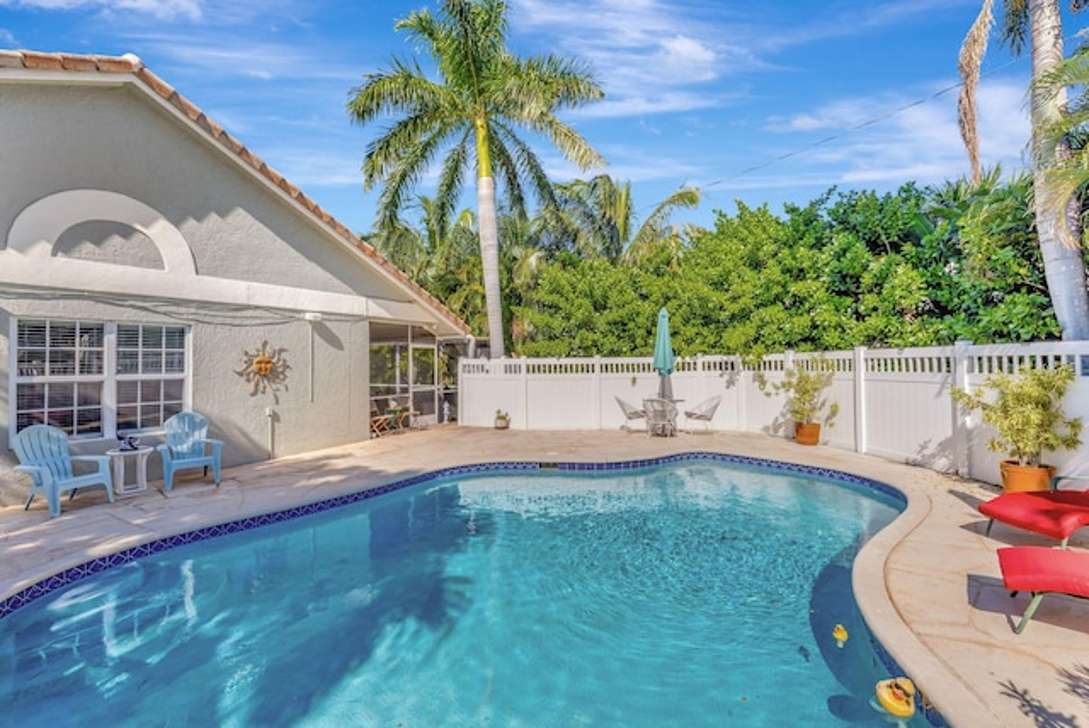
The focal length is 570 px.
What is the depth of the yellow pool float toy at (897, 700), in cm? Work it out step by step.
Edges: (899, 676), (899, 718)
True span ≈ 25.6 cm
Span in the image = 718 - 676 = 42 px
Depth = focal length · true span / span in the image = 570 · 25.6 / 42 = 347.4 cm
